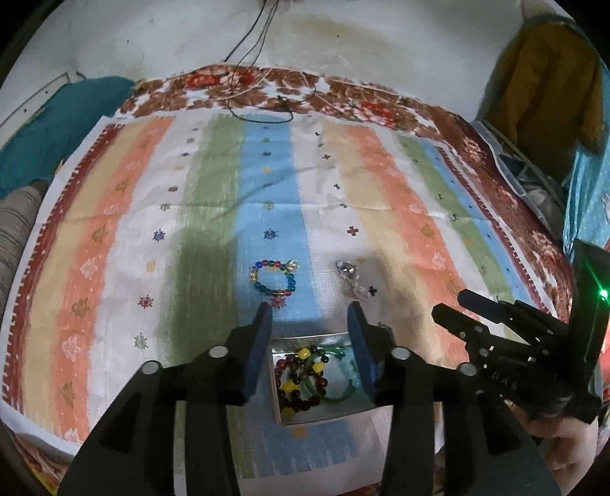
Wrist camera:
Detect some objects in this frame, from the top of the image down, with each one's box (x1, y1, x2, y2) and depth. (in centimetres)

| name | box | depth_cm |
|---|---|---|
| colorful beaded bracelet | [250, 259, 298, 296] | 34.6 |
| colorful beaded bracelet | [274, 346, 328, 413] | 23.0 |
| green bangle | [304, 347, 357, 403] | 25.3 |
| colorful beaded bracelet | [304, 347, 361, 403] | 24.9 |

